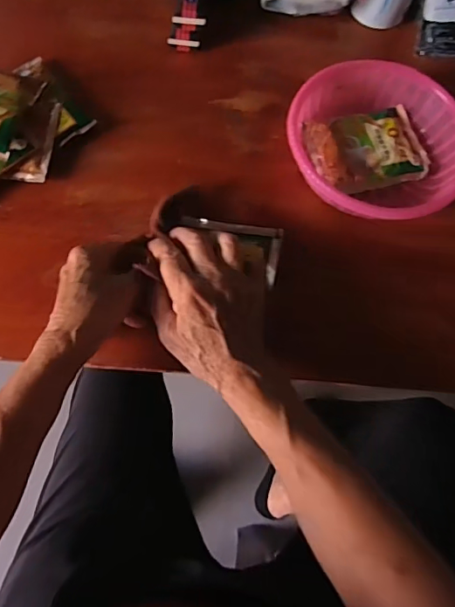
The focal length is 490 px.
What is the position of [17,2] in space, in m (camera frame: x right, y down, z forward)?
(-0.243, -0.348, 0.515)

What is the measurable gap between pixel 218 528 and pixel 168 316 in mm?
613

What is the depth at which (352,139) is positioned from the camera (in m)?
0.480

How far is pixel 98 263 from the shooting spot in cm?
37.9

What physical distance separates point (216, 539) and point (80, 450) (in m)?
0.441

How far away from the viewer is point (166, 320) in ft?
1.251

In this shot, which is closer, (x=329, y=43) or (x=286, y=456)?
(x=286, y=456)

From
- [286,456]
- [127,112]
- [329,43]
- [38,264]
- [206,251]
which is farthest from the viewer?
[329,43]

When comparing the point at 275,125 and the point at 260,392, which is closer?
the point at 260,392

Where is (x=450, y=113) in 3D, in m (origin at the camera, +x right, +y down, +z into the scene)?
(0.215, -0.184, 0.468)

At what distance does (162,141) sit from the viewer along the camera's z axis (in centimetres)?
47.8

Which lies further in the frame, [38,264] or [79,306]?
[38,264]

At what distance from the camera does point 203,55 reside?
0.513 meters

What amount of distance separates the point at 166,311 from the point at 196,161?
176mm

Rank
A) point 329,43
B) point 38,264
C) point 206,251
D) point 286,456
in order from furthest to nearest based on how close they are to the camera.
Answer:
point 329,43, point 38,264, point 206,251, point 286,456

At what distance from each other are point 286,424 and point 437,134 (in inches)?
13.02

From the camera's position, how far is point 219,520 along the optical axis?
2.892ft

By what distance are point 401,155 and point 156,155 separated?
24.3 centimetres

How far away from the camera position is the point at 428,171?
486 millimetres

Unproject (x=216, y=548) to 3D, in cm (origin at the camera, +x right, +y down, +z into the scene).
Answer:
(-2.2, 39.2, 86.9)

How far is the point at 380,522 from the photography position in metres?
0.327

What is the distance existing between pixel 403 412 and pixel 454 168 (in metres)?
0.280

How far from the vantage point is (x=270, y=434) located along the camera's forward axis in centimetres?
35.4
